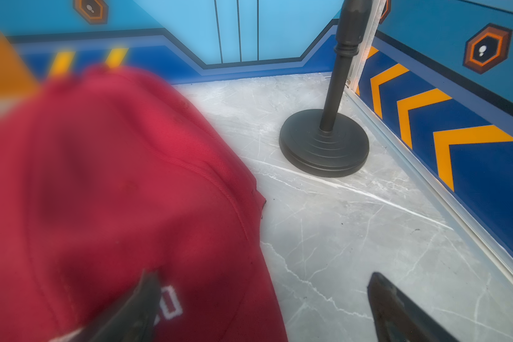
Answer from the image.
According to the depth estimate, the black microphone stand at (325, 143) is 0.257 m from the camera.
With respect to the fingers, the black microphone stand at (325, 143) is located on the right.
